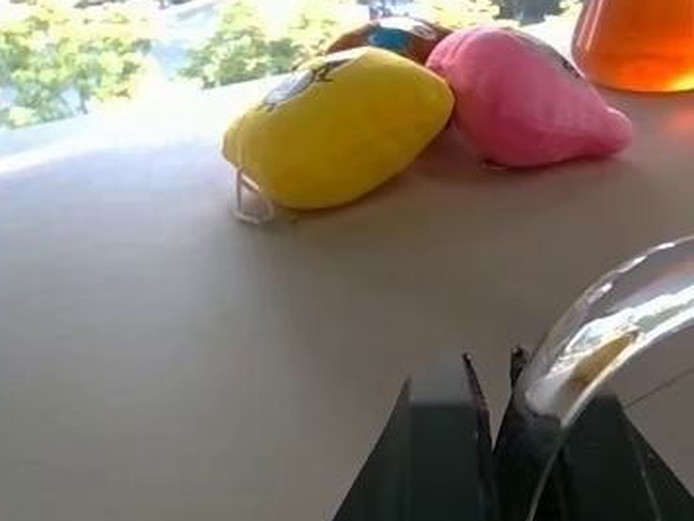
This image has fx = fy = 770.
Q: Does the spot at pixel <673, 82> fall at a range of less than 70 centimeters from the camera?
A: yes
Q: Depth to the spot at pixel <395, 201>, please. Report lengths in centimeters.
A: approx. 34.1 centimeters
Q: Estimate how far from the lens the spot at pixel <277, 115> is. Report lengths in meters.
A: approx. 0.325 meters
